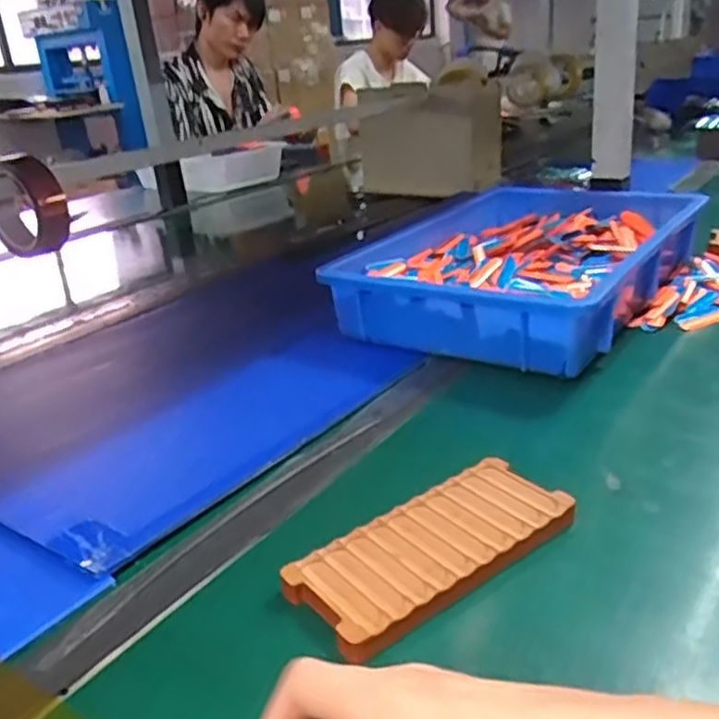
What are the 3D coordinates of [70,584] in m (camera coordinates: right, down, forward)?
(-0.173, 0.135, 0.437)

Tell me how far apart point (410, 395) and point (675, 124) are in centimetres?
195.0

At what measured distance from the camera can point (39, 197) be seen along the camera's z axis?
28.52 inches

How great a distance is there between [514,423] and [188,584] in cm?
27.6

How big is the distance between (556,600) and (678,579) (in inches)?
2.93

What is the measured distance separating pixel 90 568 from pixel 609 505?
0.329 m

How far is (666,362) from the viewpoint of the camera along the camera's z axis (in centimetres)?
64.0

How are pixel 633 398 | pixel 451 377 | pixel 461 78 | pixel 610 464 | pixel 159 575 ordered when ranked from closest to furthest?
pixel 159 575 < pixel 610 464 < pixel 633 398 < pixel 451 377 < pixel 461 78

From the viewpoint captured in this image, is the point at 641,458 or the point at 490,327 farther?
the point at 490,327

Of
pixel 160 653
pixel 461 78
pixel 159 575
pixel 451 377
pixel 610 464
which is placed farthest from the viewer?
pixel 461 78

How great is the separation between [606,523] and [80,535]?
1.112 feet

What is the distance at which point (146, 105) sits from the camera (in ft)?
4.781

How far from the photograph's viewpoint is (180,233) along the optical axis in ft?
5.165

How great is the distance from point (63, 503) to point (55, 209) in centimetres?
33.8

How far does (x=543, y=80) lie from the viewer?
202.3 centimetres

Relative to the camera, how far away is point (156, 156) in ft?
4.757

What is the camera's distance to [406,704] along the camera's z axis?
0.199 meters

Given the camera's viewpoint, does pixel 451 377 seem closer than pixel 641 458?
No

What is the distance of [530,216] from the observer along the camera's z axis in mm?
994

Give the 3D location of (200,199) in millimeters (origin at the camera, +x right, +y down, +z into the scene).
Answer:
(-357, -360, 1626)

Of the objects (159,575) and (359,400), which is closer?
(159,575)

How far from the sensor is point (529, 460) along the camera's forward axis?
1.734ft

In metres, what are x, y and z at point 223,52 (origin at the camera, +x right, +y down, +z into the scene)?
(-0.438, -0.991, 2.332)
